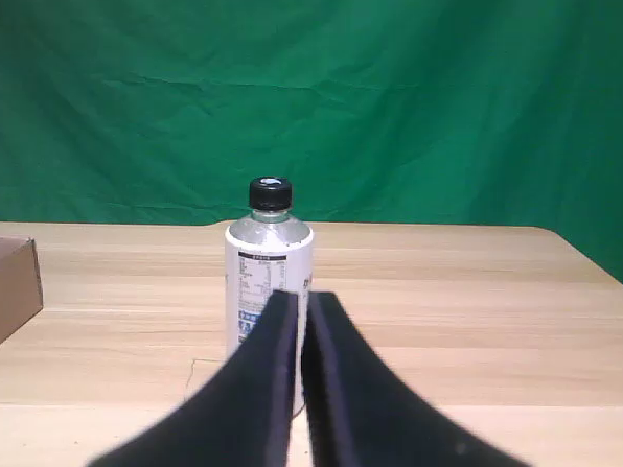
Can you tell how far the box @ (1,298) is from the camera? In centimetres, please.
47.6 centimetres
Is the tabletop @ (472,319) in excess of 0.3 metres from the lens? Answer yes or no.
Yes
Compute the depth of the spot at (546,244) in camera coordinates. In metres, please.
0.771 metres
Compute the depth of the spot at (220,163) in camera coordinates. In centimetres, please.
85.8 centimetres
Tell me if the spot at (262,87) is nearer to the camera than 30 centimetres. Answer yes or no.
No
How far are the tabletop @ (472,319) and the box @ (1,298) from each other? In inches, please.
18.6 inches
